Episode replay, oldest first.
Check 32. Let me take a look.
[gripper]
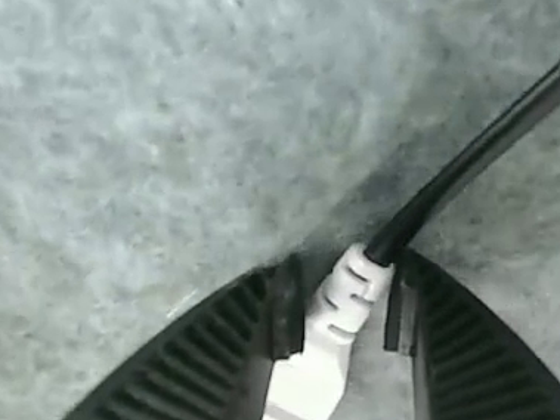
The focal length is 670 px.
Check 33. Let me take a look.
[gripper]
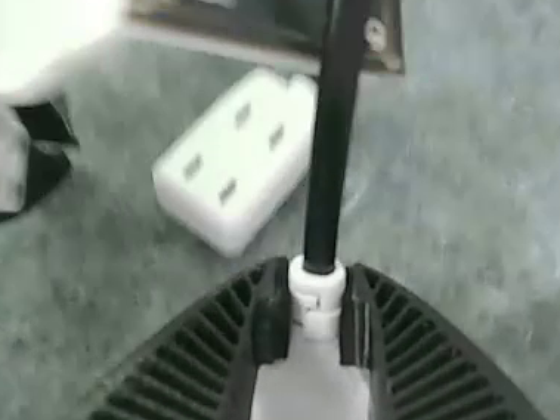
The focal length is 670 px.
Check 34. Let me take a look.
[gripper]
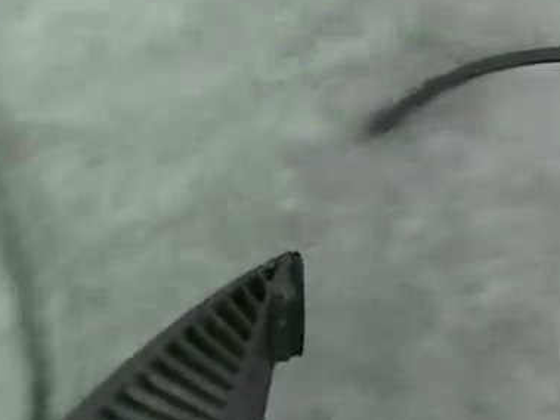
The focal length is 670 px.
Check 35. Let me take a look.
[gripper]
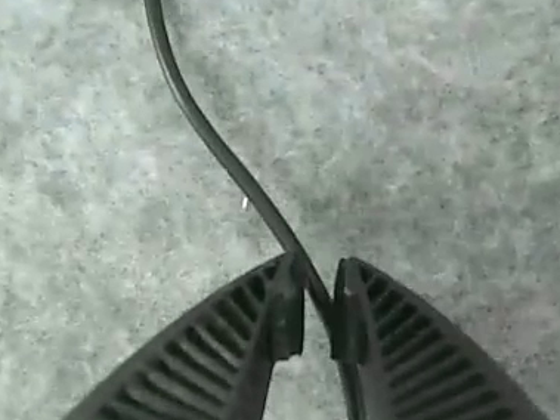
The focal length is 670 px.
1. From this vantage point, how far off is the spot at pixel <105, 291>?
15 centimeters
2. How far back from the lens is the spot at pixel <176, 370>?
10 centimeters
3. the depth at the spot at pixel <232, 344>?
11 centimeters
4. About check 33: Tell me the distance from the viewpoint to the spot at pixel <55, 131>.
17 centimeters
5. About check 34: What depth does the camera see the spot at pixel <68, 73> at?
14 centimeters
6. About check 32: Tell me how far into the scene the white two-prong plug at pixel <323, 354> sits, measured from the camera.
13 centimeters
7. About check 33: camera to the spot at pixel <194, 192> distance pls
19 centimeters
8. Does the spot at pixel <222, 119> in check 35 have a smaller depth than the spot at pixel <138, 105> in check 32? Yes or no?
no
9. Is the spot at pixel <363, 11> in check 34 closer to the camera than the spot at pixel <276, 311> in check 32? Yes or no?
no
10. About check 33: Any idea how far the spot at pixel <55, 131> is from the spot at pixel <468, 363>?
12 centimeters
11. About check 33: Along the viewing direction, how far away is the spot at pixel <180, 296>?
20 centimeters
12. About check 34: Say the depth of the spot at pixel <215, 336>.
11 centimeters
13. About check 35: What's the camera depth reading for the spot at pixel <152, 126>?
15 centimeters
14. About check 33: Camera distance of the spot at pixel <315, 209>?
12 centimeters
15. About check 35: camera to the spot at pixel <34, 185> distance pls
16 centimeters
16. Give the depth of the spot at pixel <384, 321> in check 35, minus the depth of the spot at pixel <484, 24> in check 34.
-4 centimeters
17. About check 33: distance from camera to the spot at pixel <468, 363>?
10 centimeters
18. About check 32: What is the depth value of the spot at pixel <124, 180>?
13 centimeters
